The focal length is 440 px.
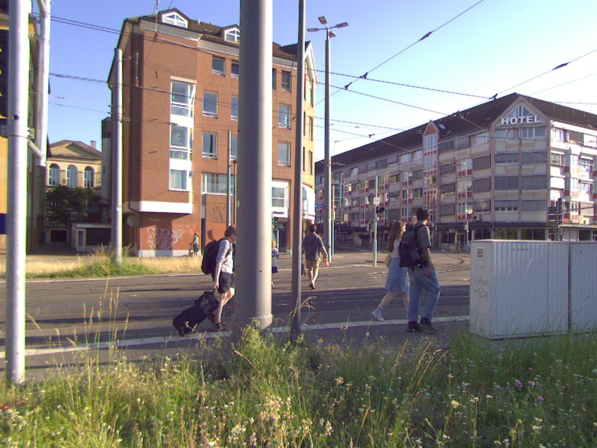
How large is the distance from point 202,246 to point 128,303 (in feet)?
11.0

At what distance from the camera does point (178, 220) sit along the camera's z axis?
1377 inches

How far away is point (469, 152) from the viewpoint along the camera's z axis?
201 feet

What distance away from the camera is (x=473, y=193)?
2391 inches

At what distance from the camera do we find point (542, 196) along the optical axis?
2181 inches

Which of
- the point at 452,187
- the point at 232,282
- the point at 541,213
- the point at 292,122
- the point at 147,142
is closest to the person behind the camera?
the point at 232,282

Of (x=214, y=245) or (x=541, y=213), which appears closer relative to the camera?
(x=214, y=245)

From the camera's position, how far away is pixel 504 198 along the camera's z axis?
56968mm

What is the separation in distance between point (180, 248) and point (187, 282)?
74.6 ft

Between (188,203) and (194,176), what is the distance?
95.5 inches

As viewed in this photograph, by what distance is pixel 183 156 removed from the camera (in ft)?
113

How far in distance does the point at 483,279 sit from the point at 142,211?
31997mm

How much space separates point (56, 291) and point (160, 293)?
8.56ft

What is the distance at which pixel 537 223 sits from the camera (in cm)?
5578

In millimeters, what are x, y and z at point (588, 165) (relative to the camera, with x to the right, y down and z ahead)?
(40748, -7894, 60817)

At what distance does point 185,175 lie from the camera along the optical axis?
34451 mm

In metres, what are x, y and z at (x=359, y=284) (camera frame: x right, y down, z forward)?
(1.72, 1.67, 12.45)

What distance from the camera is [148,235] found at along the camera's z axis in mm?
33864

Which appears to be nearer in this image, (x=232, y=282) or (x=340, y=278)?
(x=232, y=282)

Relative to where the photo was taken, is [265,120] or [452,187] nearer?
[265,120]

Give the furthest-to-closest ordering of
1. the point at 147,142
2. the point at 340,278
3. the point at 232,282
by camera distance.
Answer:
1. the point at 147,142
2. the point at 340,278
3. the point at 232,282

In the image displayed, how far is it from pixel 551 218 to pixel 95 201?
184 ft

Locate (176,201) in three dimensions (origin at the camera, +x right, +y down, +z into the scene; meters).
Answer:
(-9.35, -1.68, 33.92)
